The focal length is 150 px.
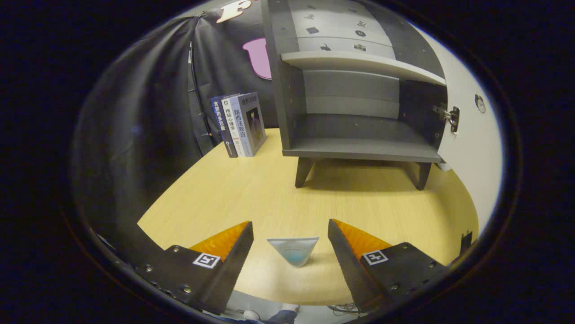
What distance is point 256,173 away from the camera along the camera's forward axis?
0.420 metres

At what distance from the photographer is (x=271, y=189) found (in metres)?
0.360

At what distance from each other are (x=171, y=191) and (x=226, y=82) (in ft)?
2.117

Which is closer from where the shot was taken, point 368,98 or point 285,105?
point 285,105

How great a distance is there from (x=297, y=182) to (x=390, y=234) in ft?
0.812

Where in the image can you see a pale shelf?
[359,63]

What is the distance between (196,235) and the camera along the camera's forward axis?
0.782 feet

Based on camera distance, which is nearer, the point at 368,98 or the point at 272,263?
the point at 272,263

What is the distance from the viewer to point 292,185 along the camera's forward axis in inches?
14.35

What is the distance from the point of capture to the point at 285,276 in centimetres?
17.1

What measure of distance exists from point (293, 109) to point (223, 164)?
34.5 cm

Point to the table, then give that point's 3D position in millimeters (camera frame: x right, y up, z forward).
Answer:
(233, 193), at (-148, -76, 355)

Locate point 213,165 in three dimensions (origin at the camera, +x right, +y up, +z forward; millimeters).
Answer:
(-289, 11, 496)

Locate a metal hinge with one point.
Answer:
(447, 116)

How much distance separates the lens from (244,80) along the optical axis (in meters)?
0.582

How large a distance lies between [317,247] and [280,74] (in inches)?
13.16

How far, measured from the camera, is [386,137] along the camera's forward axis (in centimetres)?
27.5

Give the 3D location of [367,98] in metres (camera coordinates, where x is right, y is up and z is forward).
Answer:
(0.251, 0.260, 0.386)

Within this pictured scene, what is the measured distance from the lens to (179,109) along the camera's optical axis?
568 millimetres

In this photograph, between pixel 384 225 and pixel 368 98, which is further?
pixel 368 98
